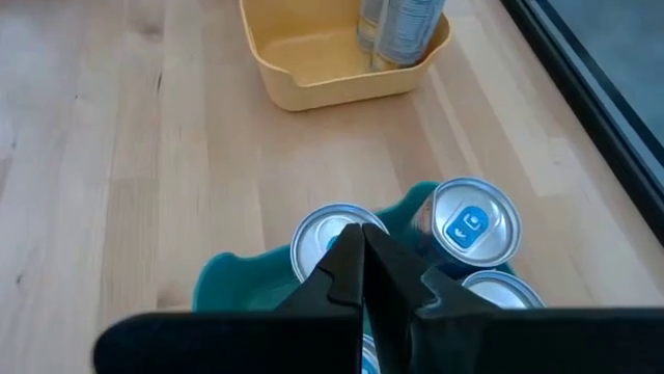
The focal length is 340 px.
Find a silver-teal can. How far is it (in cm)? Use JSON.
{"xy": [464, 233], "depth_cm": 17.8}
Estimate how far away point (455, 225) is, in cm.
18.0
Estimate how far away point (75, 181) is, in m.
0.325
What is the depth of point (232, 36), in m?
0.427
